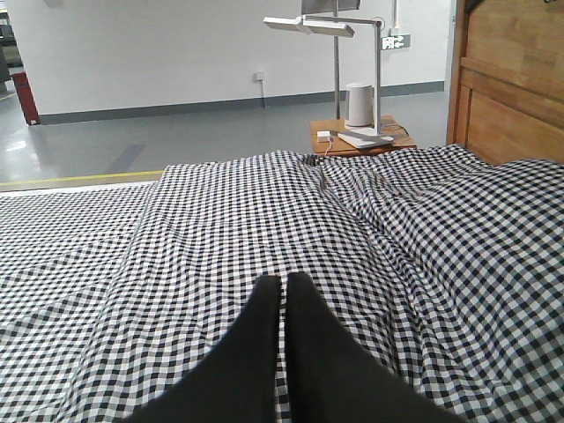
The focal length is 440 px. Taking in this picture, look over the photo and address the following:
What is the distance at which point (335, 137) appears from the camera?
1.85 meters

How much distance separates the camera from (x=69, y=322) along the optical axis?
870mm

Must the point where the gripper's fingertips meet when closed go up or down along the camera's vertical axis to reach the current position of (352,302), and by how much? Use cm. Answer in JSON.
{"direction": "down", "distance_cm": 14.0}

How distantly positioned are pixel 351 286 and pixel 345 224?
0.823 feet

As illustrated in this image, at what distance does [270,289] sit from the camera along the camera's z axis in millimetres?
103

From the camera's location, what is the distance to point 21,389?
71.5 cm

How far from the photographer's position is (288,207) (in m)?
1.05

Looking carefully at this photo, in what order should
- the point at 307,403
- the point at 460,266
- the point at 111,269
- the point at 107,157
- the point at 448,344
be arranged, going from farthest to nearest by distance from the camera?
1. the point at 107,157
2. the point at 111,269
3. the point at 460,266
4. the point at 448,344
5. the point at 307,403

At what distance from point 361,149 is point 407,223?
81.4 cm

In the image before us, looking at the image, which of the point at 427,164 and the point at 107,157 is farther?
the point at 107,157

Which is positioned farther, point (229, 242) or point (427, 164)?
point (427, 164)

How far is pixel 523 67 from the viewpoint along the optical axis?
1.08m

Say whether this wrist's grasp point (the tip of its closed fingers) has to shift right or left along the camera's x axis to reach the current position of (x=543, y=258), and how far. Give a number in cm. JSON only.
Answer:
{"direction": "right", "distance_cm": 38.9}

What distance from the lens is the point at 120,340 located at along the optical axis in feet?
2.21

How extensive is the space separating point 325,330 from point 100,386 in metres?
0.61

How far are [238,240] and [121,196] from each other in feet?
2.24

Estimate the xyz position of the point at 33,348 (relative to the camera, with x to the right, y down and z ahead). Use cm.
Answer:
(-45.5, 27.4, 80.5)

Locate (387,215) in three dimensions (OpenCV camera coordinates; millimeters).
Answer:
(239, 38, 994)

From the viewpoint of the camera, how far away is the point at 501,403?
21.98 inches

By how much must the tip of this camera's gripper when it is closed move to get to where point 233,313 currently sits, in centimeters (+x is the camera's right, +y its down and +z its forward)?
(-7.7, 15.3, 57.9)

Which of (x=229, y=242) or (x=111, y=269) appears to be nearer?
(x=229, y=242)

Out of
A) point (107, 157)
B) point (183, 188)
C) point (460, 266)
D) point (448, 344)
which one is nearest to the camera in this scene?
point (448, 344)

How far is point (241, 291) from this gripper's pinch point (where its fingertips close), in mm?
654

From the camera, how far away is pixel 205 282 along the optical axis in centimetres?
79.7

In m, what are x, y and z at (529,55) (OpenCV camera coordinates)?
(0.590, -0.343, 1.050)

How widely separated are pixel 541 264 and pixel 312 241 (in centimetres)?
40.3

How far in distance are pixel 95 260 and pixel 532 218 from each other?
0.94 metres
